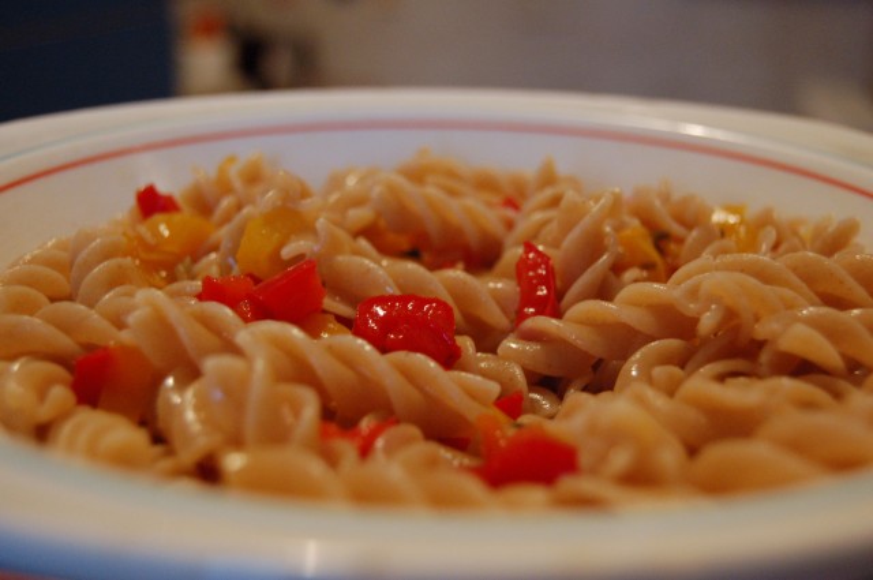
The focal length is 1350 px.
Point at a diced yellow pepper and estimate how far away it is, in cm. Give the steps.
Location: (171, 238)
Edges: (135, 251), (212, 224)
Size in pixels = √((212 - 135)² + (251 - 224)²) = 82 px
True size ≈ 1.6 cm
Depth = focal length × true size / size in pixels = 1350 × 1.6 / 82 = 26.3 cm
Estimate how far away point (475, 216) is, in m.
0.28
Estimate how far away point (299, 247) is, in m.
0.25
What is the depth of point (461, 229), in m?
0.28
